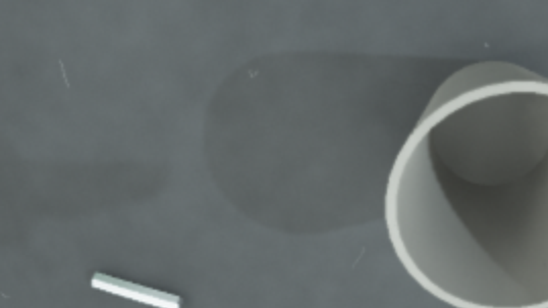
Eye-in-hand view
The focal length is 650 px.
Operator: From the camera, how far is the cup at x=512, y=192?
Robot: roughly 25.4 centimeters
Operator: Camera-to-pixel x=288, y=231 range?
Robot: roughly 29.6 centimeters
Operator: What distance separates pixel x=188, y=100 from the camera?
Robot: roughly 28.3 centimeters
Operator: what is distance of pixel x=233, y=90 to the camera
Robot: roughly 27.7 centimeters
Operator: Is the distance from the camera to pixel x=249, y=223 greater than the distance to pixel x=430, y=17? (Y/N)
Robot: Y
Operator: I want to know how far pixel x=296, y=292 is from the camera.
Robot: roughly 30.7 centimeters
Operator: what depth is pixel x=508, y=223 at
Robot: roughly 23.8 centimeters
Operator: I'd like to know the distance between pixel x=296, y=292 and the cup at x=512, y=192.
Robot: roughly 11.4 centimeters
